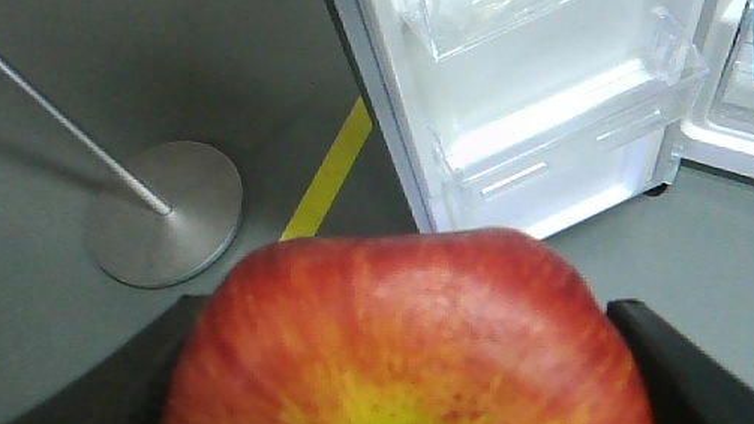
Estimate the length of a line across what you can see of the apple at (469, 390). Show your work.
Physical size ~ 5.9 cm
Edge pixels: (171, 390), (643, 390)
Size in the image = 643 - 171 = 472 px
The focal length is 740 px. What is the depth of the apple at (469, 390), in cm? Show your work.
Distance from the camera = focal length * physical size / size in the image = 740 * 5.9 / 472 = 9.2 cm
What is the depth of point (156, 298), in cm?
125.4
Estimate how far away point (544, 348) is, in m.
0.091
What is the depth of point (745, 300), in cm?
109.5
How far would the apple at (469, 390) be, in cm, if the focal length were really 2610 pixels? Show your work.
Distance from the camera = focal length * physical size / size in the image = 2610 * 5.9 / 472 = 32.6 cm
